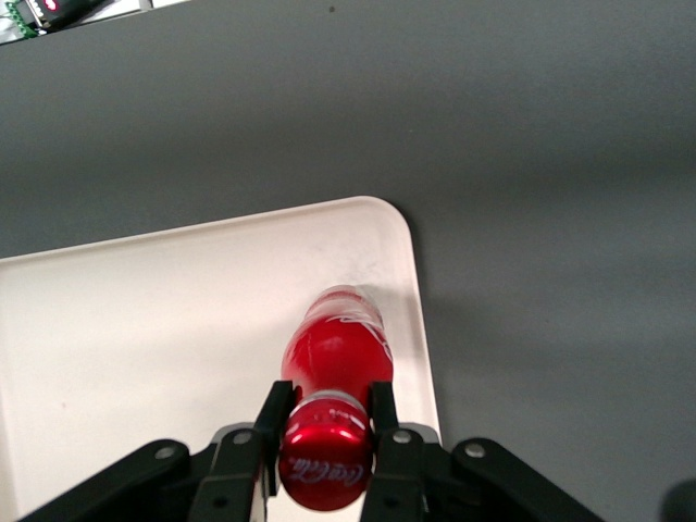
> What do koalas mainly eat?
Eucalyptus leaves
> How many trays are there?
There is one tray.
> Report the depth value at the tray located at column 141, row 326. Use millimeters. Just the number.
340
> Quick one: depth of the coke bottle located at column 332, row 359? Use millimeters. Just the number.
164
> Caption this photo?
Gripper holding a red bottle over a tray
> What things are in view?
Red bottle, white tray, black gripper, grey surface
